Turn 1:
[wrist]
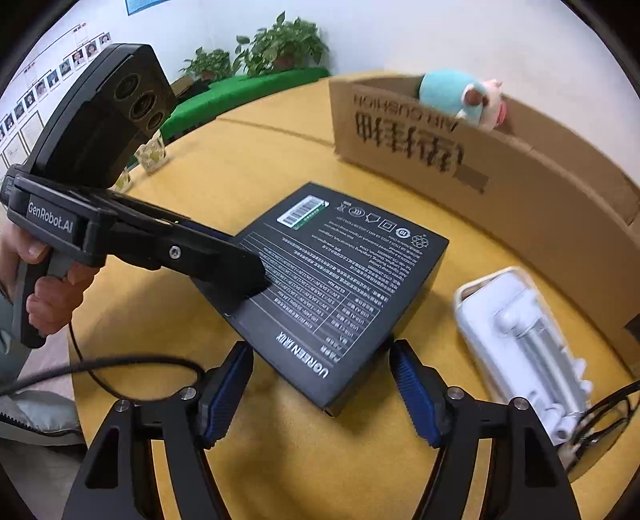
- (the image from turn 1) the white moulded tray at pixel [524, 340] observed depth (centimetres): 9.3
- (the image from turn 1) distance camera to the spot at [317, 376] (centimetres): 8.4
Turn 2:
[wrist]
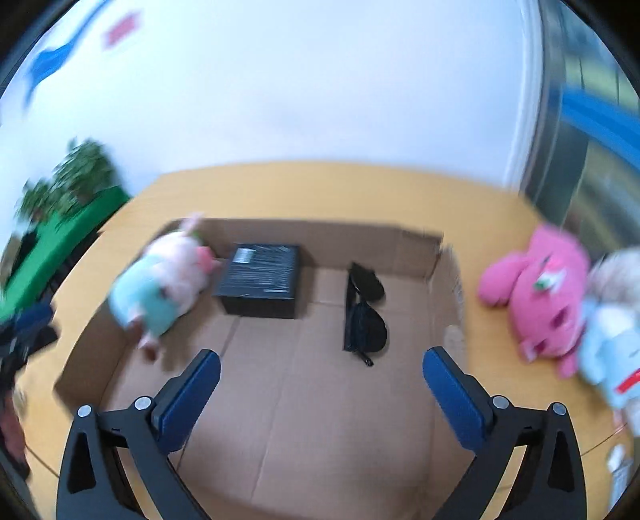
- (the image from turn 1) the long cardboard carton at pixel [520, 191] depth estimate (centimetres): 11.5
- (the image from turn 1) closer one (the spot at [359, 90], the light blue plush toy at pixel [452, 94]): spot at [359, 90]
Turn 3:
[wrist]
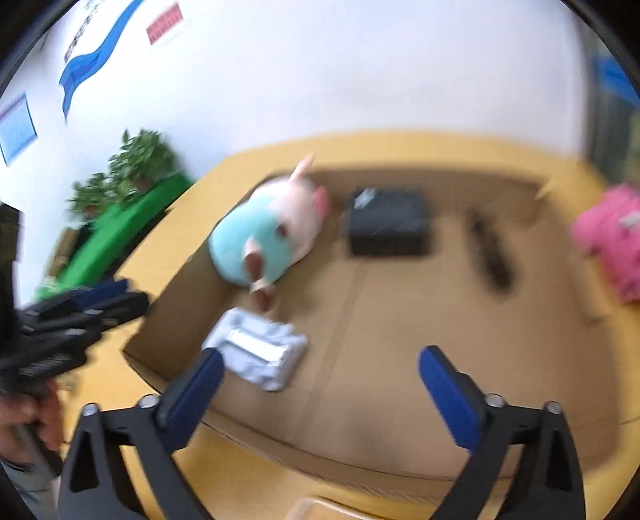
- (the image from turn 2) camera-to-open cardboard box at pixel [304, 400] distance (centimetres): 24.9
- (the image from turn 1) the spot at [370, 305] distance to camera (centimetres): 9.8
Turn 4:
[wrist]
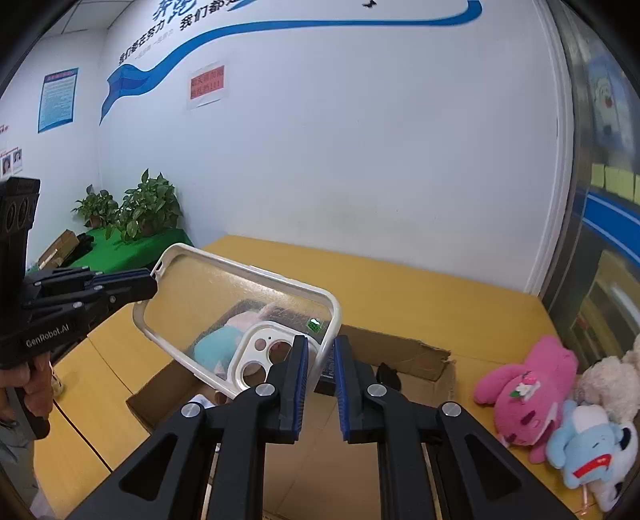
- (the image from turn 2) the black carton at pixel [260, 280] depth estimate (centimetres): 31.8
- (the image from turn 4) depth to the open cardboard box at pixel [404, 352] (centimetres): 41.5
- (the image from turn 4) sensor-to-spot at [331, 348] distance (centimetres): 12.3
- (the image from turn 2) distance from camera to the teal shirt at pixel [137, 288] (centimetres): 25.1
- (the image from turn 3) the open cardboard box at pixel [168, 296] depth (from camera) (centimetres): 23.0
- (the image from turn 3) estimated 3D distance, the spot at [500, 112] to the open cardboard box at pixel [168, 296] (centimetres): 89.9
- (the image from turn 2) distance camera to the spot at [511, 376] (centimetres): 24.3
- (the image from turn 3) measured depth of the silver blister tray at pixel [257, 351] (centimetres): 21.8
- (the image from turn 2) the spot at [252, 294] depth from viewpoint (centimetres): 30.3
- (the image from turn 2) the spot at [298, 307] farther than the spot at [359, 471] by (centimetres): 14.7
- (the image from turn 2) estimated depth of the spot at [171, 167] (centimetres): 78.6
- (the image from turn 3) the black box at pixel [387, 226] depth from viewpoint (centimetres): 26.2
